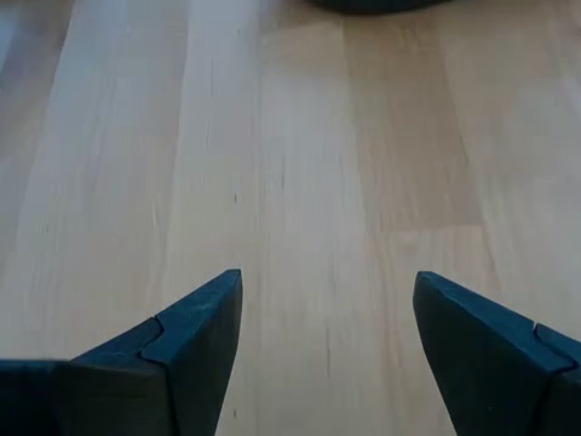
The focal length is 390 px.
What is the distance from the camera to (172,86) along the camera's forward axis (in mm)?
229

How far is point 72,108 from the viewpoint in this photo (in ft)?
0.79

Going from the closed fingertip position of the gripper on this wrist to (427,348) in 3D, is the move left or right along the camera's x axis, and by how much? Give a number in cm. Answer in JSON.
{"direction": "right", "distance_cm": 2.5}

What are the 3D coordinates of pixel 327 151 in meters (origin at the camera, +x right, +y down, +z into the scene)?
(0.018, -0.032, 0.190)

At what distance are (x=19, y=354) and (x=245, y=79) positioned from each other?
0.18 m

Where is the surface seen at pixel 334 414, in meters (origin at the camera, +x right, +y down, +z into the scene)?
(0.016, 0.073, 0.145)

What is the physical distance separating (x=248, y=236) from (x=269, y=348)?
50 millimetres

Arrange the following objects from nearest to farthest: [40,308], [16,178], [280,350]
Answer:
[280,350], [40,308], [16,178]

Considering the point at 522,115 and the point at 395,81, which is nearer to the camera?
the point at 522,115

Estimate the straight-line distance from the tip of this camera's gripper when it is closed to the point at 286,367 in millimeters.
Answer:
61

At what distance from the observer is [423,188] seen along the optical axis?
6.78 inches

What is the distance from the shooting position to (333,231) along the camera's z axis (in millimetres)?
173

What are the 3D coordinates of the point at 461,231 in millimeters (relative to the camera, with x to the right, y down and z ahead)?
(70, 6, 162)

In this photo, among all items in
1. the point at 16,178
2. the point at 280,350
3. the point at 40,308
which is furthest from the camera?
the point at 16,178

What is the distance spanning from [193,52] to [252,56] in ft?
0.13

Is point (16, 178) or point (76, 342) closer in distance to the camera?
point (76, 342)

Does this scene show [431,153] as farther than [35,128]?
No

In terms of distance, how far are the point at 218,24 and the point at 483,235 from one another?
0.636 feet

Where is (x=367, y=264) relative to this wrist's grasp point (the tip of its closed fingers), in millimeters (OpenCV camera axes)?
(23, -1, 55)

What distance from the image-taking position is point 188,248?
7.28 inches

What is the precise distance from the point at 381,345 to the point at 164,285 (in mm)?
100

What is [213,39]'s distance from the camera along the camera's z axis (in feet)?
0.78

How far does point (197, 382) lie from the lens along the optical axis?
0.07m

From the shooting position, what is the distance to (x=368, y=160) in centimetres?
18.3

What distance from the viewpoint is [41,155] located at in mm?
229

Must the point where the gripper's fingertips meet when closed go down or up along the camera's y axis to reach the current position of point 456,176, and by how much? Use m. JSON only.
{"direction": "up", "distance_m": 0.038}
